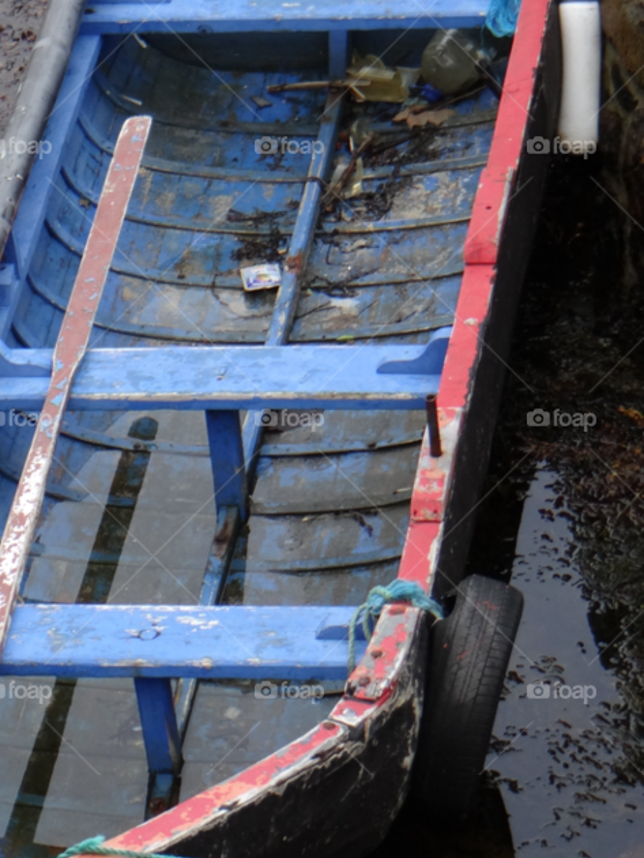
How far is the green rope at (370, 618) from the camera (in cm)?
1028.9
